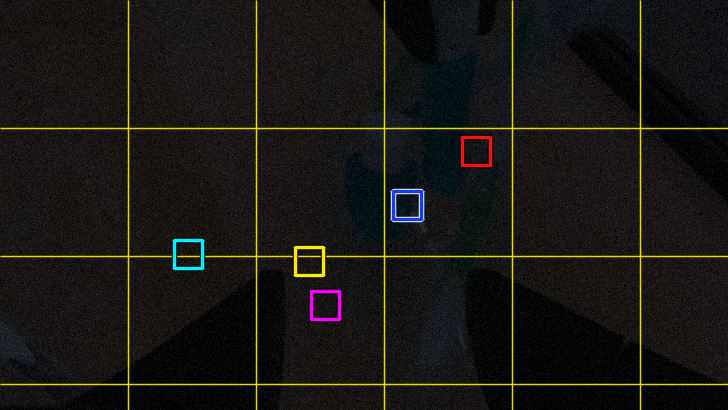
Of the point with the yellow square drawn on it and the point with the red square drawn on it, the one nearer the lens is the point with the red square drawn on it.
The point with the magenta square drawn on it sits thirty centimetres from the camera.
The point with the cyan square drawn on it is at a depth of thirty-two centimetres.
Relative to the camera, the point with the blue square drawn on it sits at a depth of twenty-nine centimetres.
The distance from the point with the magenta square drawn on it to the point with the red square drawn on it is eleven centimetres.
